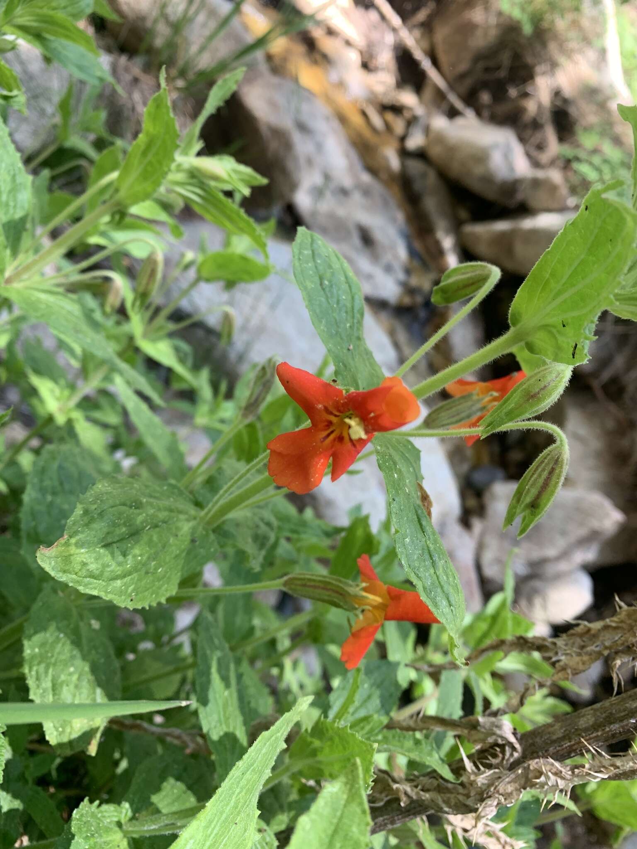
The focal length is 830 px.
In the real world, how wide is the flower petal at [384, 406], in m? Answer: 0.012 m
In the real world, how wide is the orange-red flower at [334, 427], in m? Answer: 0.040 m
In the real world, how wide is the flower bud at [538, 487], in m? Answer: 0.010 m
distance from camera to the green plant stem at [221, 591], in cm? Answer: 24.0 cm
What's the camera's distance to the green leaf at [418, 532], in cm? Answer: 20.1 cm
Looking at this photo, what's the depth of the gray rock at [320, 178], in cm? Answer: 114.2 cm
